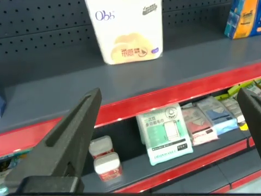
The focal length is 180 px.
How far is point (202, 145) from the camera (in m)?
0.74
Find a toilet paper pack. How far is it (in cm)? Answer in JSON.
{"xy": [127, 30], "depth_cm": 39.2}
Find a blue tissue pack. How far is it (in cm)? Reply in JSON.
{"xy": [253, 16], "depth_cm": 49.4}
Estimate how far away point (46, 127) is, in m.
0.33
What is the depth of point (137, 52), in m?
0.43
